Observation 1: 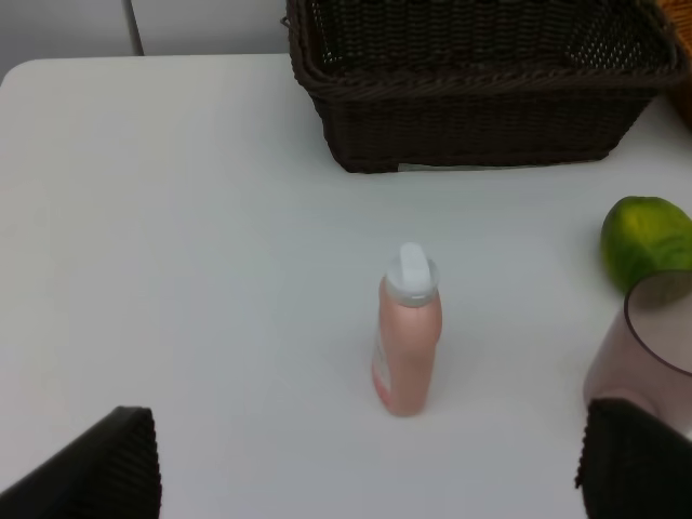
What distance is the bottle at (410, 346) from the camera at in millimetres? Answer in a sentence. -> The camera is 345 mm from the bottle at (410, 346).
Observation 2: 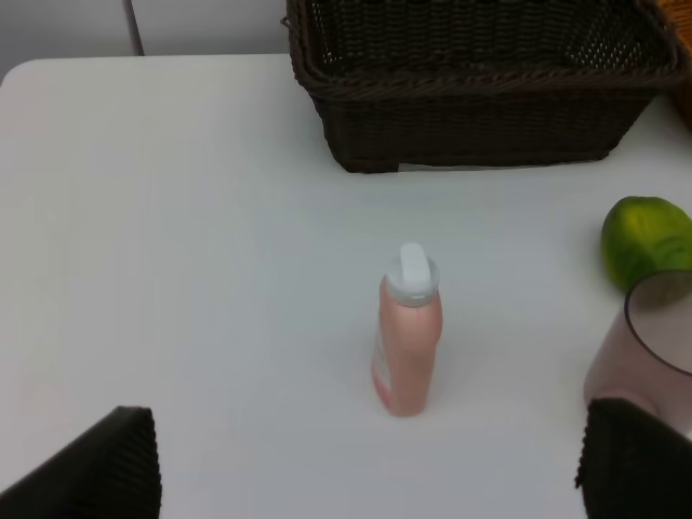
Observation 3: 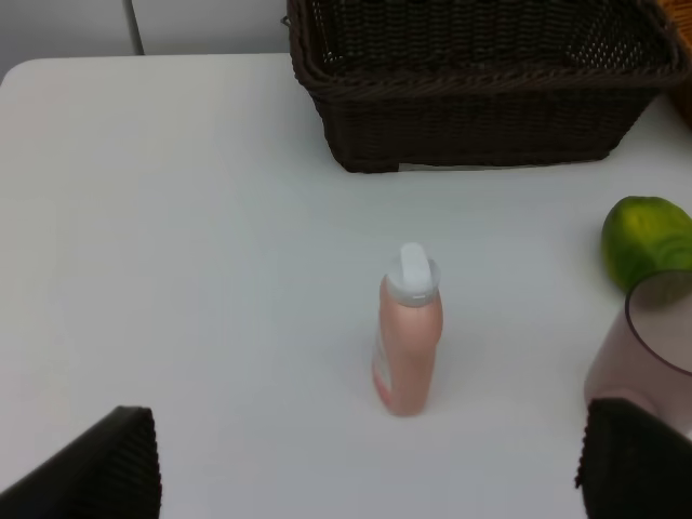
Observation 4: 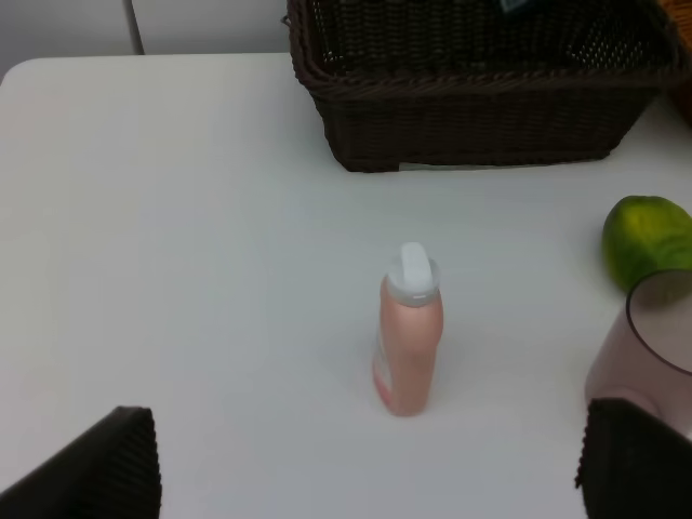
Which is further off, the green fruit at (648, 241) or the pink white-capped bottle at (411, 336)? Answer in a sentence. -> My answer is the green fruit.
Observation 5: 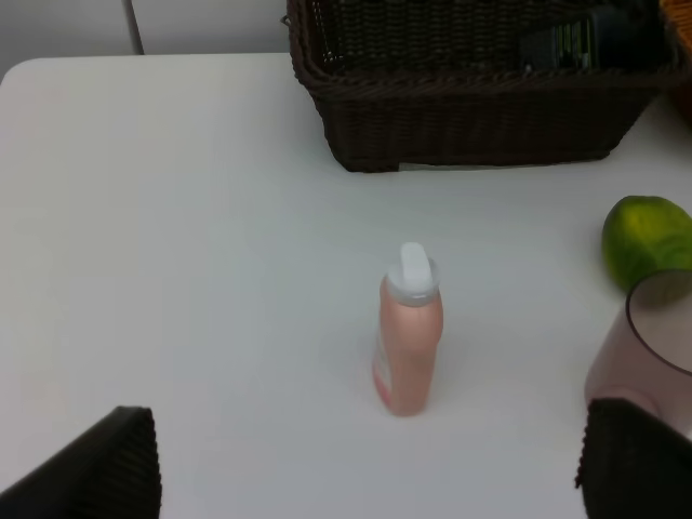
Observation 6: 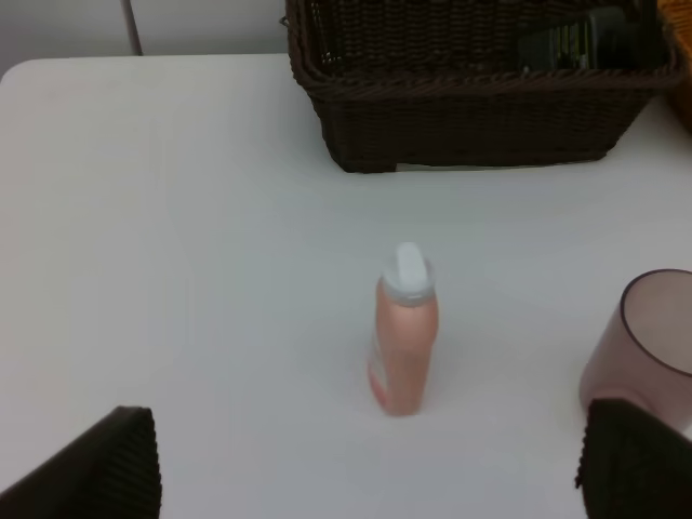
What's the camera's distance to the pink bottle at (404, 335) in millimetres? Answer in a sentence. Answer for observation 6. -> It's about 342 mm away.
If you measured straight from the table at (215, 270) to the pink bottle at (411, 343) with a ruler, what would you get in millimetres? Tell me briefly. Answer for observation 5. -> Around 185 mm, point to point.
